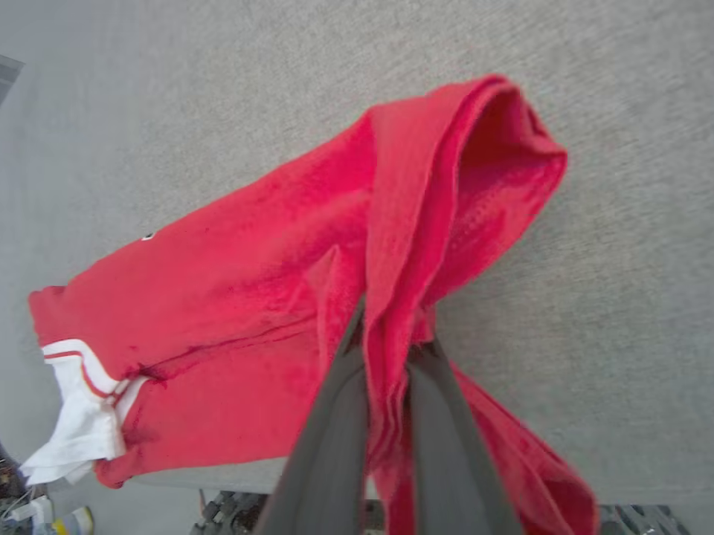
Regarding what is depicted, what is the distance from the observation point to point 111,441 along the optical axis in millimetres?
243

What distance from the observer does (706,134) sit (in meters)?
0.108

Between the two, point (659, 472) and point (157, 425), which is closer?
point (659, 472)

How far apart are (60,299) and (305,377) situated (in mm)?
232

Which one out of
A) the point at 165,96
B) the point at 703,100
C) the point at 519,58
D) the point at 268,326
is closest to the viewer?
the point at 703,100

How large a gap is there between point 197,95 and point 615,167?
231 millimetres

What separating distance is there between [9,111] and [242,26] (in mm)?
418

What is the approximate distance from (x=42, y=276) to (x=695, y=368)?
0.480 meters

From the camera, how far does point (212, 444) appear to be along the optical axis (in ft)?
0.696

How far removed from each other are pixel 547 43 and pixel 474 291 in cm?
9.9

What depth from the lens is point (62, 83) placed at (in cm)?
34.4

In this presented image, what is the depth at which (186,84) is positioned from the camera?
23.7 centimetres

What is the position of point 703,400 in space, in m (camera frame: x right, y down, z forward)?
(0.116, 0.045, 0.112)

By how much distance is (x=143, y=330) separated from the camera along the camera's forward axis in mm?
228

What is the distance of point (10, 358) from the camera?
0.406m

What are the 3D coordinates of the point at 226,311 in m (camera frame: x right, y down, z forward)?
(-0.067, 0.023, 0.193)

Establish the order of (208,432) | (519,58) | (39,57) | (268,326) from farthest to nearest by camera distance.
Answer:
(39,57) → (208,432) → (268,326) → (519,58)

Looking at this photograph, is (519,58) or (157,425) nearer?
(519,58)

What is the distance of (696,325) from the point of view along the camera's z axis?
0.111m

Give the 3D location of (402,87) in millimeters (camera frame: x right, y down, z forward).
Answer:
(20, -80, 160)

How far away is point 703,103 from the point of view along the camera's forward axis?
108mm

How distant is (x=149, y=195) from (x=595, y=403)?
0.283m

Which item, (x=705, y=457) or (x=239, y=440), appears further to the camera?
(x=239, y=440)
